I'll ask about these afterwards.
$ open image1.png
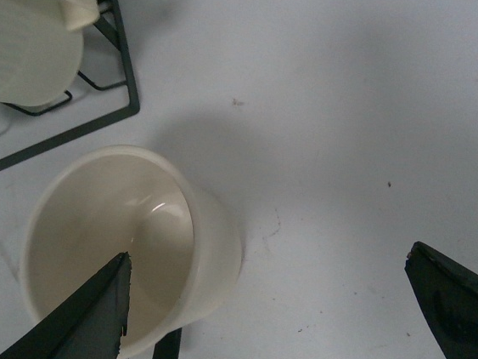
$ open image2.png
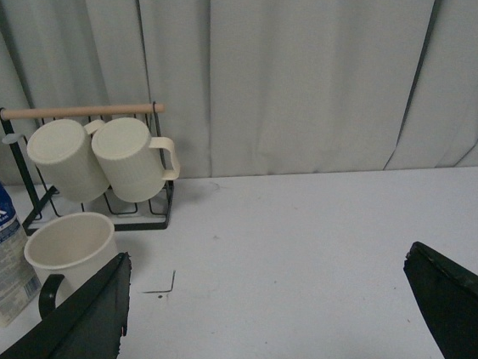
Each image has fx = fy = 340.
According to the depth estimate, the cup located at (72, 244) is 41.5 centimeters from the camera.
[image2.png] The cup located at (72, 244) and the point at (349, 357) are 34.3 centimeters apart.
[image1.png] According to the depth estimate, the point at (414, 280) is 9.9 centimeters from the camera.
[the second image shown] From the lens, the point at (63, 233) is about 40.2 centimeters away.
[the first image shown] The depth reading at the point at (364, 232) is 20.4 centimeters.
